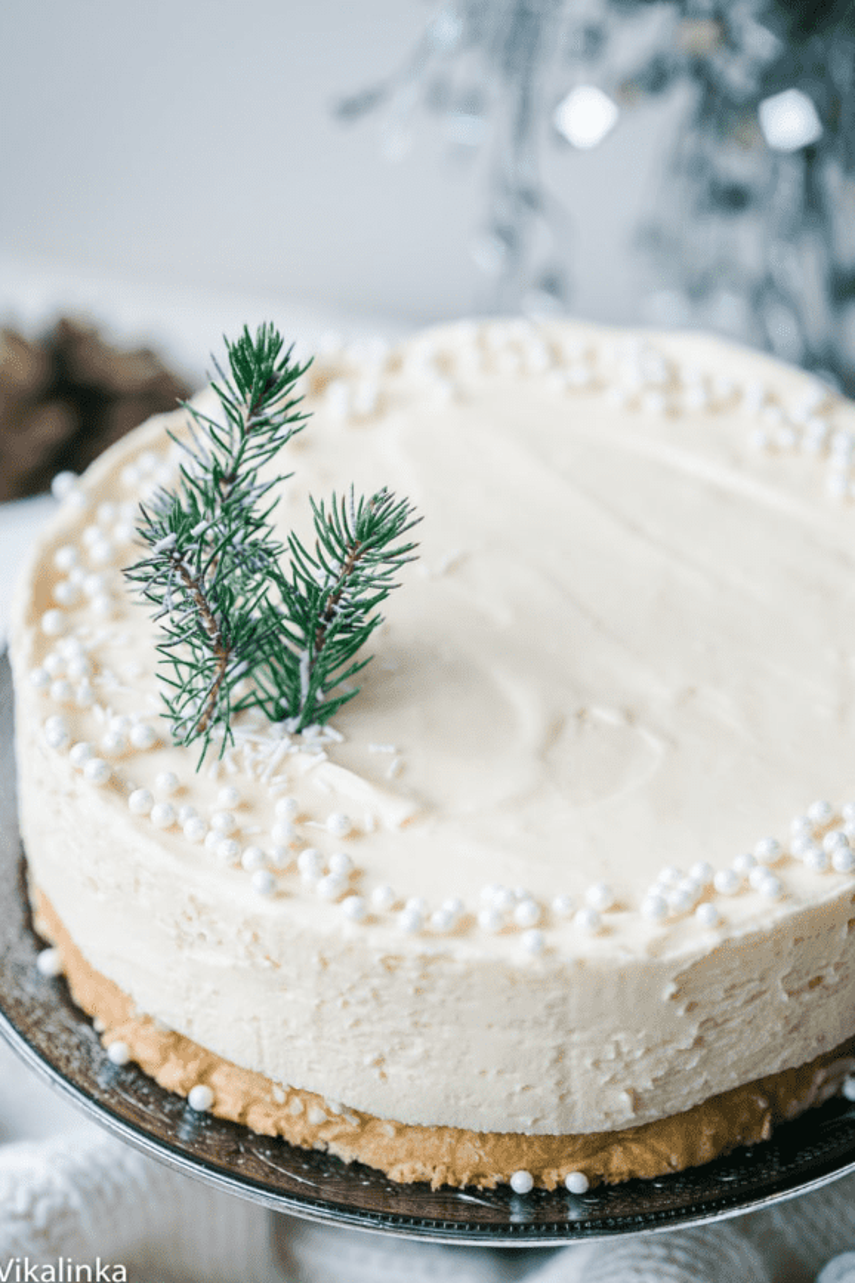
How much distance separates the camera from the green pine needle at (244, 568)? Answer: It's 47.9 centimeters away.
Depth reading at pixel (215, 1036)? Answer: It's about 48.3 centimeters away.
At what distance from the camera does pixel (644, 853) appear? Answer: That's 47.1 centimeters.
Pixel (793, 591) is how far from the camera? Answer: It's about 54.8 centimeters away.
Tell me how far into the scene pixel (230, 598) sits, measured from the camera. Answer: 47.5 centimeters.
Compute the norm of the vector from the green pine needle at (244, 568) to pixel (230, 598). Answer: Roughly 0.8 centimeters.
